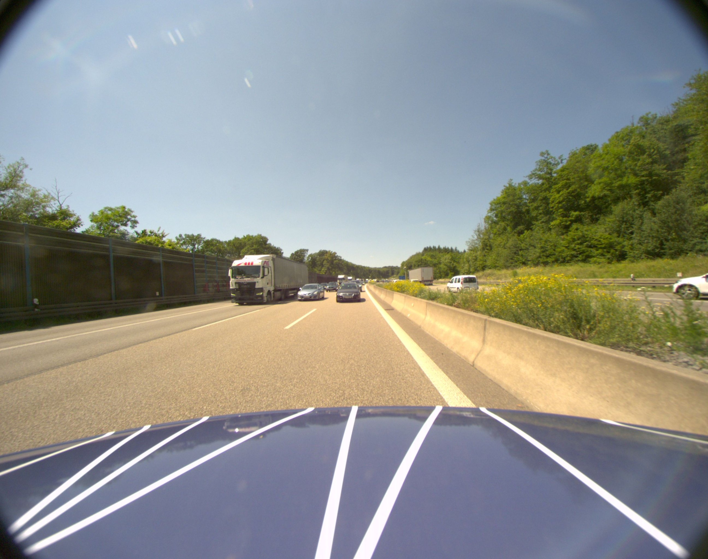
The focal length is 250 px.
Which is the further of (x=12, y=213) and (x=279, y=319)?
(x=12, y=213)

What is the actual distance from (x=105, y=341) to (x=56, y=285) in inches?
352

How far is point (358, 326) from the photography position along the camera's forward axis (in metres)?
9.03

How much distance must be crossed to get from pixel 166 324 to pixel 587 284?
32.7 metres

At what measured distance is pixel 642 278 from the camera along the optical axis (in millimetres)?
21710

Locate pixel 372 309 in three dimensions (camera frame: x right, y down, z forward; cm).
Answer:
(95, 153, 1381)

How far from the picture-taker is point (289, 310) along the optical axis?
15.2 metres

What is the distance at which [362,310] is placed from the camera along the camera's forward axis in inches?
552

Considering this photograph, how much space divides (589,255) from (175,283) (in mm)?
45151

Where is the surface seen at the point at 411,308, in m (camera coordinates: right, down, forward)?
(2.16, 0.98, 9.53)

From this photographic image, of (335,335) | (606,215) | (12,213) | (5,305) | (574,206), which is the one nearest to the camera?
(335,335)

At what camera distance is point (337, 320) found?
1053 centimetres

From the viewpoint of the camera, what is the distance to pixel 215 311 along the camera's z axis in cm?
1572

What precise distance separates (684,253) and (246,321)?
36.6 m

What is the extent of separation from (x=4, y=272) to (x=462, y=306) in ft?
61.9

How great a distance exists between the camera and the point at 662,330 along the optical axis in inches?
114

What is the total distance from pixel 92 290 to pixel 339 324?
1575 centimetres

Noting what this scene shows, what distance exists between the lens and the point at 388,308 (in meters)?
14.3

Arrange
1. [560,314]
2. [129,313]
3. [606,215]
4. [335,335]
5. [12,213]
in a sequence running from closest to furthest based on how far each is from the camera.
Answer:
1. [560,314]
2. [335,335]
3. [129,313]
4. [12,213]
5. [606,215]

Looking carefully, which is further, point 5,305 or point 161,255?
point 161,255

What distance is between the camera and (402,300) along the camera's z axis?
1170 centimetres

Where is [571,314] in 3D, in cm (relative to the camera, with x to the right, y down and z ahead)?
(280, 41, 323)

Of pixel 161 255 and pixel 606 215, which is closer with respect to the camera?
pixel 161 255
